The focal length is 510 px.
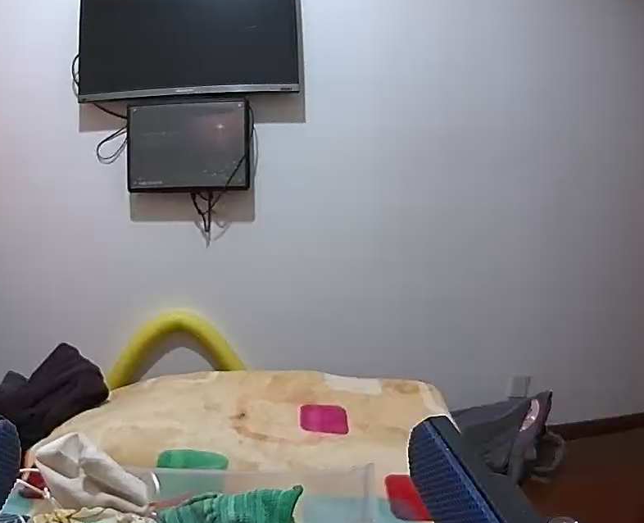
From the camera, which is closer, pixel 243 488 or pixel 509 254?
pixel 243 488

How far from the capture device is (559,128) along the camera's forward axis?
171.0 centimetres

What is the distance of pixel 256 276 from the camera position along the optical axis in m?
1.658

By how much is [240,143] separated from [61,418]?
1.002 metres

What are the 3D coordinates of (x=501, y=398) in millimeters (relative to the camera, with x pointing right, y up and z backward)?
(710, -506, -1821)

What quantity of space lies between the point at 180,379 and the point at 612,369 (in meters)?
1.796

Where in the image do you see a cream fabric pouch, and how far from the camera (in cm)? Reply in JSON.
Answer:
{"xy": [95, 470], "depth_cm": 32.8}

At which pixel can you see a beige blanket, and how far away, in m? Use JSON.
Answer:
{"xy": [275, 408], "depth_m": 0.888}

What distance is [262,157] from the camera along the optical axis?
5.292 ft

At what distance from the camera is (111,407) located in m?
0.821

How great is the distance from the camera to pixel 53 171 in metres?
1.540

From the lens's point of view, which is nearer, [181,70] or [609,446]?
[181,70]

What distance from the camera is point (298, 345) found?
1702mm

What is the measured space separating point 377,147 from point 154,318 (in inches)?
37.08

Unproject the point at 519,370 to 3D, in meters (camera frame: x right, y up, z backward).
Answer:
(0.773, -0.398, -1.813)

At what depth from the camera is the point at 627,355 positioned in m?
1.870

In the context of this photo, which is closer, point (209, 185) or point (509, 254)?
point (209, 185)

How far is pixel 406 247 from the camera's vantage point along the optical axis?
170.0 centimetres

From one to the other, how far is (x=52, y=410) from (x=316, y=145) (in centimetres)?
114.6
